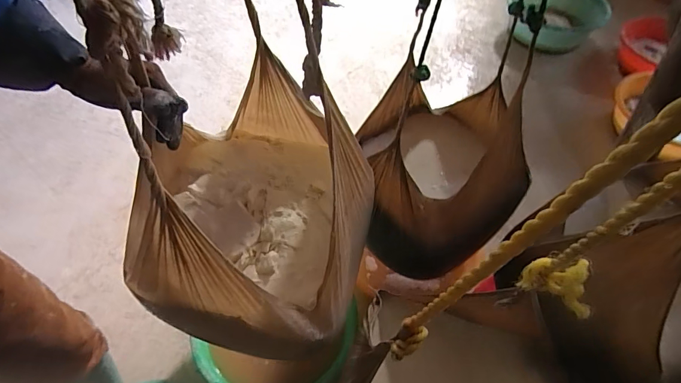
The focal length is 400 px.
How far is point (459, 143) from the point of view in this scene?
2.785 ft

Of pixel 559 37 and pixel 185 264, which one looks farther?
pixel 559 37

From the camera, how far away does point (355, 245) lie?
55.4 centimetres

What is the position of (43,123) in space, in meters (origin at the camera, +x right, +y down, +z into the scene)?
(-1.199, -0.275, 1.629)

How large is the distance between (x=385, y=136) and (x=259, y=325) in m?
0.54

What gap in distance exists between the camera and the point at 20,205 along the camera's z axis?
1355 millimetres

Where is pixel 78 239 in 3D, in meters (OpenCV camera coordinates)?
(-0.812, 0.149, 1.249)

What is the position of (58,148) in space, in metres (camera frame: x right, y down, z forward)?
(-1.152, -0.178, 1.648)

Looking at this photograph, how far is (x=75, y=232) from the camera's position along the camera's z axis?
50.23 inches

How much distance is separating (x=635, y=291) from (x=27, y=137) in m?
2.04

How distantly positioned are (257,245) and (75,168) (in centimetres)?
120.1

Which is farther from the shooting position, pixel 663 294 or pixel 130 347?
pixel 130 347

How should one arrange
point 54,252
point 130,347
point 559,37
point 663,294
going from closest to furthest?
point 663,294 < point 130,347 < point 54,252 < point 559,37

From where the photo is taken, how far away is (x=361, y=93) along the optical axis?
1.77 m

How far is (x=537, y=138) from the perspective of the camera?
180.7cm

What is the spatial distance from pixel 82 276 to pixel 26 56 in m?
0.98

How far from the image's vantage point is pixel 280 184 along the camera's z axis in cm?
59.3

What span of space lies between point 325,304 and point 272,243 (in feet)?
0.36

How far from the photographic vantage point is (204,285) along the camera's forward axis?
446 millimetres

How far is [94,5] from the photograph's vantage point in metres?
0.23

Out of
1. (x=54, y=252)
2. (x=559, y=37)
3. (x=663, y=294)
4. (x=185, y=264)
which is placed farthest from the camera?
(x=559, y=37)

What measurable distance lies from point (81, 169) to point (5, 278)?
101.0 cm

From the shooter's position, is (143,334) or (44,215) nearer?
(143,334)
